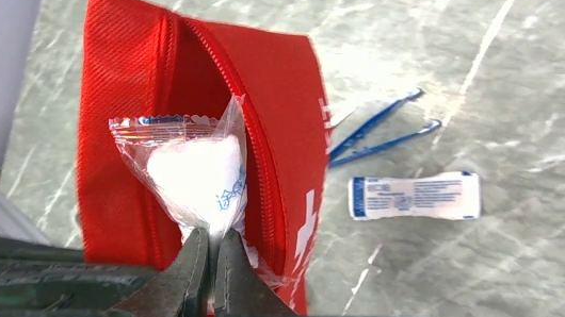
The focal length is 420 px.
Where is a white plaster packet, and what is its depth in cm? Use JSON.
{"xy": [448, 196], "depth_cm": 27.6}
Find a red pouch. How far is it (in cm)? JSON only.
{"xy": [156, 61], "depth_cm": 13.7}
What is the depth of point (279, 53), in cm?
16.9
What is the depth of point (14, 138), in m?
0.580
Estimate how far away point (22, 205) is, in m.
0.573
